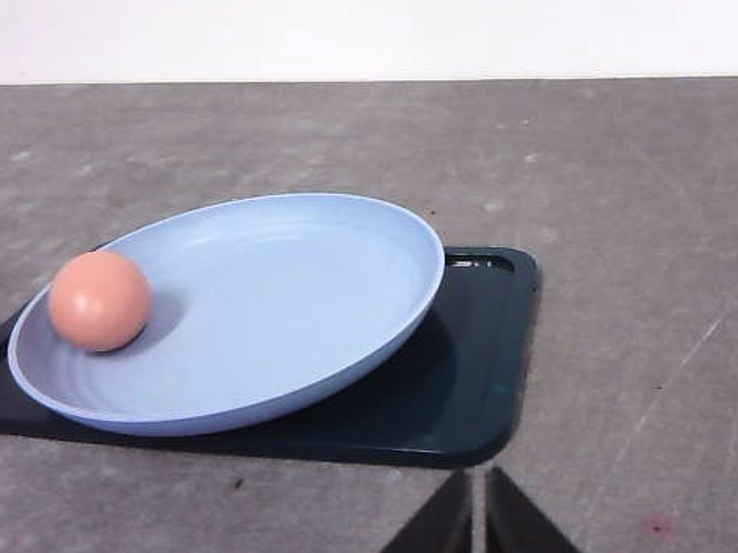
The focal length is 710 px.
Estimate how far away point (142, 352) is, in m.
0.337
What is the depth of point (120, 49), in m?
0.740
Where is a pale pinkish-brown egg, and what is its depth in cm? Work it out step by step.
Location: (101, 298)
Edge pixels: (62, 339), (136, 264)
Size in pixels = √((136 − 62)² + (339 − 264)²) = 105 px
True size ≈ 4.6 cm
Distance = focal length × true size ÷ size in pixels = 710 × 4.6 ÷ 105 = 31.1 cm
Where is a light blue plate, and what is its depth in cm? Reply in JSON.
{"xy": [297, 312], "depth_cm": 35.8}
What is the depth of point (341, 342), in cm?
33.5
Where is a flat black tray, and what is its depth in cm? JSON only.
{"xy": [462, 399], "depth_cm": 30.4}
